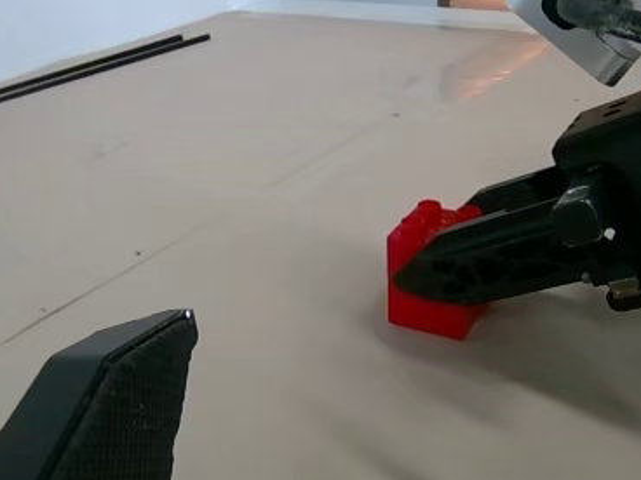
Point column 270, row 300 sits 282 millimeters from the camera.
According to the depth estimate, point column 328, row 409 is 220 millimeters from the camera.
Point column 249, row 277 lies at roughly 300 millimeters from the camera.
